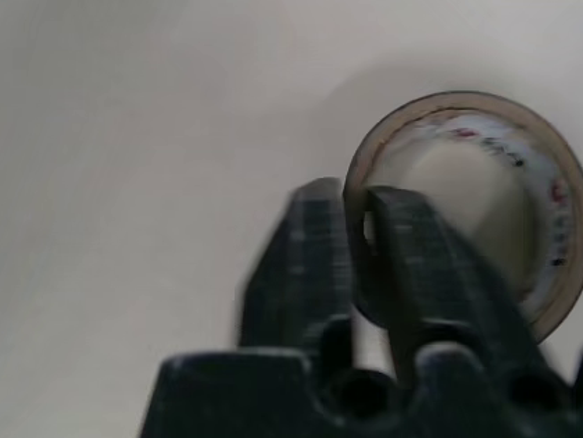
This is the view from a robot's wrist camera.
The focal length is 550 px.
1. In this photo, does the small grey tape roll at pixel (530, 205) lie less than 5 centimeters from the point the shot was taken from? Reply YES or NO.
NO
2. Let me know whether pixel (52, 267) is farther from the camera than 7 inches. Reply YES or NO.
NO
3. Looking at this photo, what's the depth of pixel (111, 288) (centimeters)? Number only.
12
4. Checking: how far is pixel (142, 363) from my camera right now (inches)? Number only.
5
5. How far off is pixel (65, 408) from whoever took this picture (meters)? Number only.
0.12
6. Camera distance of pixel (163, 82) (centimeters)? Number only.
13
